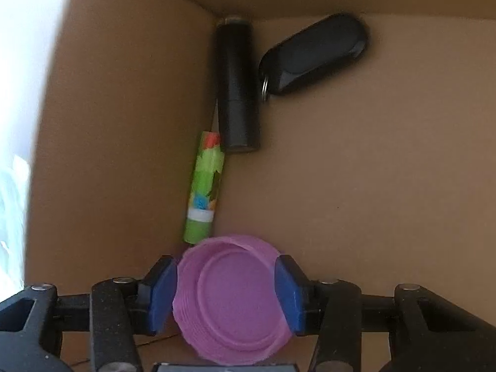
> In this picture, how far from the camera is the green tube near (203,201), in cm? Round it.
Relative to the camera, the green tube near (203,201) sits at a depth of 20 cm.
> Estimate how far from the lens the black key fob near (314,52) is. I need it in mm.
The black key fob near (314,52) appears at a camera distance of 170 mm.
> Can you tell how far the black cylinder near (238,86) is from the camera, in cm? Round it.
The black cylinder near (238,86) has a depth from the camera of 19 cm.
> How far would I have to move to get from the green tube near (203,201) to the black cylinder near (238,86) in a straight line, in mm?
Straight-line distance, the green tube near (203,201) to the black cylinder near (238,86): 65 mm.
